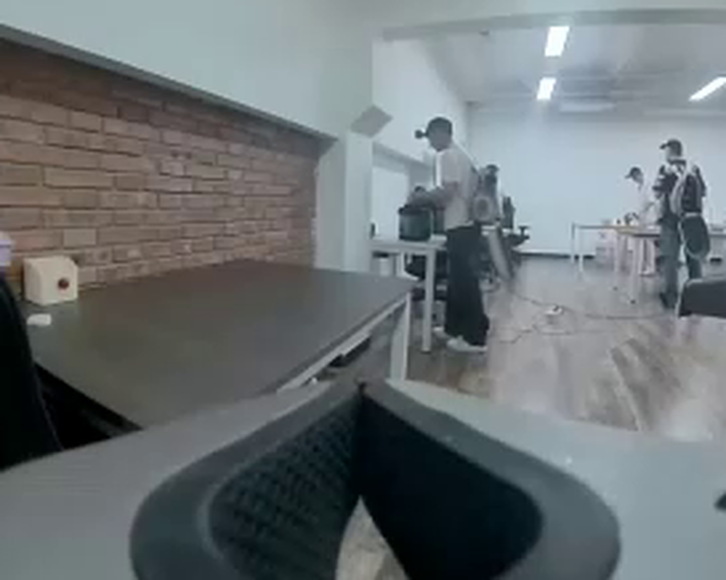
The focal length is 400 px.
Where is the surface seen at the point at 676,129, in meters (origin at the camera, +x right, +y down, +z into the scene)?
(4.423, -1.974, 4.421)

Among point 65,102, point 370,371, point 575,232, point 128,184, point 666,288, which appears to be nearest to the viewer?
point 65,102

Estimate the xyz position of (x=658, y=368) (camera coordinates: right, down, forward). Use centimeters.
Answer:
(195.5, 62.1, 241.9)

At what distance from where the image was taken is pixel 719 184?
4.405m

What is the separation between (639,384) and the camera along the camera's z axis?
2.234 meters

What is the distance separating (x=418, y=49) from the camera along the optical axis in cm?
370.6

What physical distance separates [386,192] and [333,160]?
1186 millimetres

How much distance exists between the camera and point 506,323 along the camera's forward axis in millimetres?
3491

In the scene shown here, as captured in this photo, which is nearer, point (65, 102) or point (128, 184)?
point (65, 102)

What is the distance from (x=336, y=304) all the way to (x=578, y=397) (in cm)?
174.1

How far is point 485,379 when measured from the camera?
2463 millimetres

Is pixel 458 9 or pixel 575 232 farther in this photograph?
pixel 575 232

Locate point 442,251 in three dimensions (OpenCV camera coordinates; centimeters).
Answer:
(56.4, -26.1, 280.2)

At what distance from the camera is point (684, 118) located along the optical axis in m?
4.351

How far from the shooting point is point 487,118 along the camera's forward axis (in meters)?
5.161

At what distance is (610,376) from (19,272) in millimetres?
2951

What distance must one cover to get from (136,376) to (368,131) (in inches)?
89.69

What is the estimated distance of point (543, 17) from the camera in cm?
186.5

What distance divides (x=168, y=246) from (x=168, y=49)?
0.715m

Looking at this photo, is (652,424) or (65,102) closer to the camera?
(65,102)

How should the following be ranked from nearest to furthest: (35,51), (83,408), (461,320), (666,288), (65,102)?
1. (83,408)
2. (35,51)
3. (65,102)
4. (461,320)
5. (666,288)

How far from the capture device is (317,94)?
6.574 ft

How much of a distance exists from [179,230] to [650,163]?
5.805m
